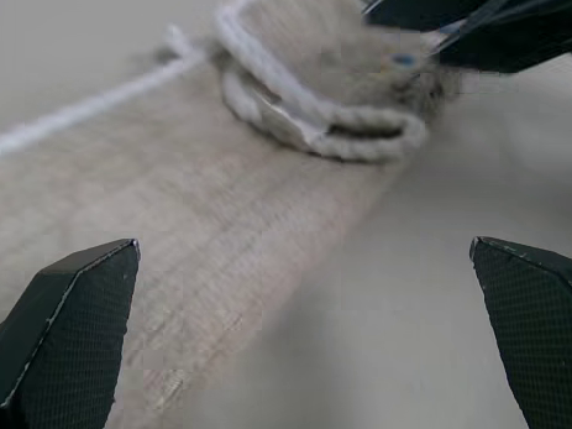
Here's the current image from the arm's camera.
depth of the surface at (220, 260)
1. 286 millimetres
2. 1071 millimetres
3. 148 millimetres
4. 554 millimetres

3.

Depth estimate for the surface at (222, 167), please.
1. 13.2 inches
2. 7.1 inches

2.

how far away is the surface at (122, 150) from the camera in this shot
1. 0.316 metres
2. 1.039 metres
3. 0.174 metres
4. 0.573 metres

3.

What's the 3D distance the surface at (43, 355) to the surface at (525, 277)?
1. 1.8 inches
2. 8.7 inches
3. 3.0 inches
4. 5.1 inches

3.

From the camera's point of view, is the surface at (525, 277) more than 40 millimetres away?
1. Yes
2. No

1.

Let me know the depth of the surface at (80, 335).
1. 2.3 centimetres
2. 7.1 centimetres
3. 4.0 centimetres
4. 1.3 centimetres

2.

